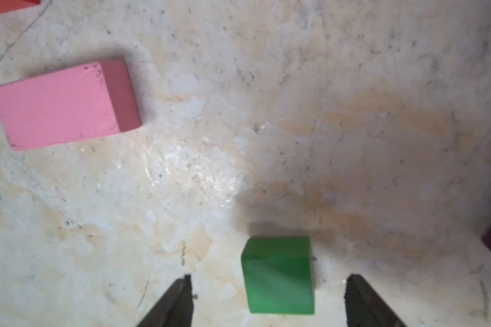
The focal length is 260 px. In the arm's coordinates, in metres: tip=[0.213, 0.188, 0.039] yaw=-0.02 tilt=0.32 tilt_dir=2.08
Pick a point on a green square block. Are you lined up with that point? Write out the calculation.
Green square block: at (274, 258)
Spot straight below the gripper: (273, 266)
Offset right in the picture: about 0.000 m
Offset up in the picture: about 0.004 m
Picture right, in the arm's axes = (cos(yaw), sin(yaw)) = (cos(-0.02), sin(-0.02)) = (1.000, -0.020)
Picture up, in the arm's axes = (-sin(yaw), cos(yaw)) = (0.020, 1.000)
Move = offset right * picture right + offset up * picture up = 0.000 * (1.000, -0.020) + 0.004 * (0.020, 1.000) = (0.000, 0.004) m
Goal = tip + move = (0.213, 0.188) + (0.000, 0.004) = (0.213, 0.192) m
Distance to move = sqrt(0.000^2 + 0.004^2) = 0.004 m
Lined up (within 0.02 m)? 0.004 < 0.02, so yes
